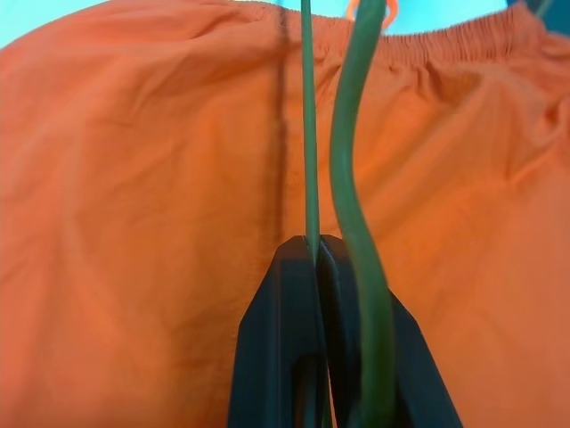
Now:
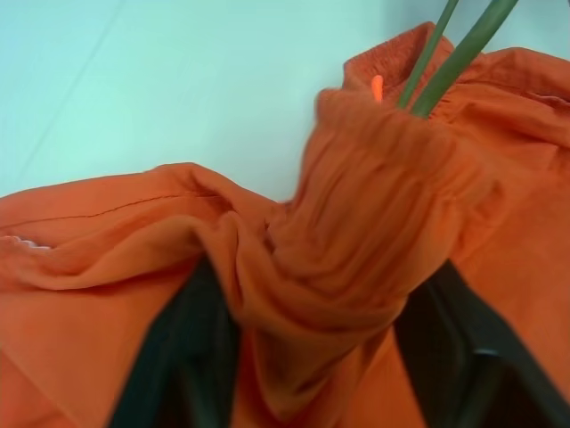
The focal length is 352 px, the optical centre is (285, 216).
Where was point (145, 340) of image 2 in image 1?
on the gripper
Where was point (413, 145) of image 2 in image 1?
moved
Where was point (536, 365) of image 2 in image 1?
on the gripper
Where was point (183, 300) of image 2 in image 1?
on the gripper
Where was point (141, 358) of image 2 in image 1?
on the gripper
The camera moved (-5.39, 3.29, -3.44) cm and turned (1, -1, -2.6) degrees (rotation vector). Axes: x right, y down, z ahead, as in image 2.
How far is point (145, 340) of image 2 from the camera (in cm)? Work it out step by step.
In image 1: it moves with the camera, so can't triangulate
Depth ≈ 6.2 cm
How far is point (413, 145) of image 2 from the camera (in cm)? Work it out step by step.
In image 1: it moved, so can't triangulate
Depth ≈ 6.2 cm
